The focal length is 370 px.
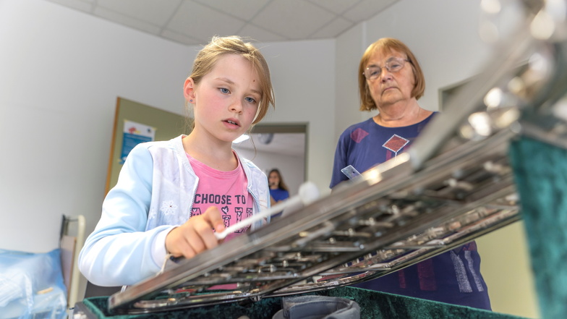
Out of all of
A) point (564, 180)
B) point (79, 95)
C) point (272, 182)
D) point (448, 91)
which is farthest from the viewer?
point (272, 182)

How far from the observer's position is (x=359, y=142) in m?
1.17

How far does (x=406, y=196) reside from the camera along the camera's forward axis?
311 millimetres

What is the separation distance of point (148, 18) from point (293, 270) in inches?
126

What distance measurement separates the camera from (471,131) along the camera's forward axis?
0.25 metres

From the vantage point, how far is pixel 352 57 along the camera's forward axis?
125 inches

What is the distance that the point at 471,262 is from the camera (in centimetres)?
89

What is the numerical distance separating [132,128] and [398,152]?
2.47m

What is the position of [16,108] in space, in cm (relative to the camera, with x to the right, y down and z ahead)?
(-196, -38, 271)

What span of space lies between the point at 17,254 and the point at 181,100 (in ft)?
6.15

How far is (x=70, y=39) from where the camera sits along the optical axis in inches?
118

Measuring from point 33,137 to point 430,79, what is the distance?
2.90 meters

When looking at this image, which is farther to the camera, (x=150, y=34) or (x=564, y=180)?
(x=150, y=34)

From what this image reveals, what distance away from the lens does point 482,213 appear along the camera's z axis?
0.47m

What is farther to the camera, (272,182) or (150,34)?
(272,182)

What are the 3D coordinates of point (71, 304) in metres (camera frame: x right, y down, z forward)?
(-1.29, 0.89, 2.25)

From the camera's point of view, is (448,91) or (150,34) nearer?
(448,91)

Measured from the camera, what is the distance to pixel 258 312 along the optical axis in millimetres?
664

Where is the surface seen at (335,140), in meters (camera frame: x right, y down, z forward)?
(0.46, -0.17, 3.27)

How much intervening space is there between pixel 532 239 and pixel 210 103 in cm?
71

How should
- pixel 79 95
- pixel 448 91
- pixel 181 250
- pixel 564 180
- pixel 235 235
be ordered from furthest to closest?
pixel 79 95, pixel 448 91, pixel 235 235, pixel 181 250, pixel 564 180

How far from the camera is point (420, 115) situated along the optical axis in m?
1.15

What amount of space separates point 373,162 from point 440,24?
184 cm
